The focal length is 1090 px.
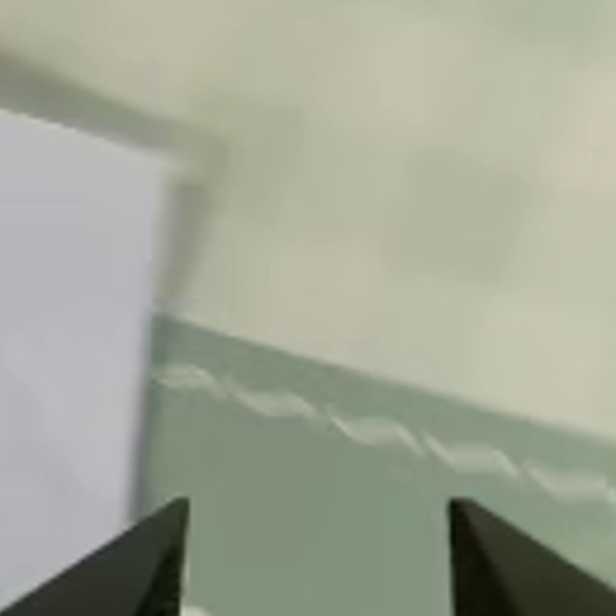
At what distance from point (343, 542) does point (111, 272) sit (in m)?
0.125

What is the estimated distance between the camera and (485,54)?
349 mm

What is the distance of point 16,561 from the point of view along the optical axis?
40.0 cm

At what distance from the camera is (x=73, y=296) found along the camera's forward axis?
376 millimetres

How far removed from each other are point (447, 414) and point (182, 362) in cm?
9.4

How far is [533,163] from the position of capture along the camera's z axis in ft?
1.155

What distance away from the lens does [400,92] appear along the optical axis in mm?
354

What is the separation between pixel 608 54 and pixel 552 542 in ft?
0.538

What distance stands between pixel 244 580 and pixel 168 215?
0.135m

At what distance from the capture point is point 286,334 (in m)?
0.373

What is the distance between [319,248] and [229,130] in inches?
1.94

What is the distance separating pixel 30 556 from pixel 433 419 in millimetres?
157

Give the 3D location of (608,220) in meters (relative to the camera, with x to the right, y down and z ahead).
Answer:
(0.097, -0.028, 0.352)

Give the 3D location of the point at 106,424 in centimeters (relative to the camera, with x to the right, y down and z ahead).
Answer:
(-7.2, 4.1, 38.5)

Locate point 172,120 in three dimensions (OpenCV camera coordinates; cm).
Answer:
(-4.5, -6.2, 36.2)

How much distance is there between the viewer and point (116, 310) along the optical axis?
1.235ft

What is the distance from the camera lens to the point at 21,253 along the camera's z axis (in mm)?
375

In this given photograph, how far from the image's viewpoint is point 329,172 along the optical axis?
14.17 inches
